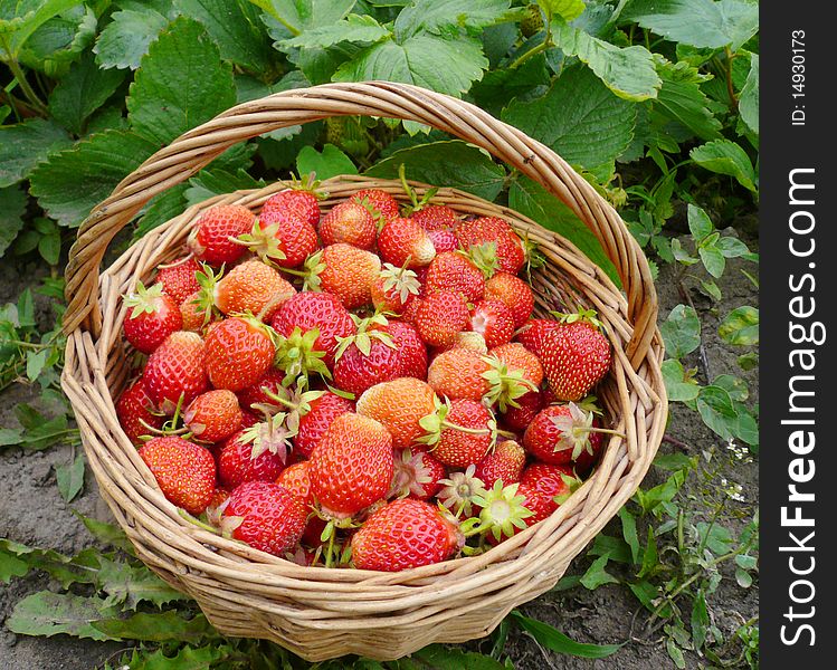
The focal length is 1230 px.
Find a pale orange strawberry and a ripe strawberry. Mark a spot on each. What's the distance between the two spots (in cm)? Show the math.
Pale orange strawberry: pixel (399, 408), depth ≈ 48.7 cm
Ripe strawberry: pixel (405, 537), depth ≈ 45.4 cm
Difference across the image ≈ 4.6 cm
Depth difference = 48.7 - 45.4 = 3.3 cm
Straight-line distance = sqrt(difference across the image^2 + depth difference^2) = sqrt(4.6^2 + 3.3^2) = 5.7 cm
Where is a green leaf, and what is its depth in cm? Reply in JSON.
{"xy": [419, 63], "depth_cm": 58.9}
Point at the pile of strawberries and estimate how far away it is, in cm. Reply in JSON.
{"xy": [358, 383], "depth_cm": 51.0}
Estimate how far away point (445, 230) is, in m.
0.577
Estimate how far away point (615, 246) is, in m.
0.489
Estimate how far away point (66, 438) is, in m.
0.634
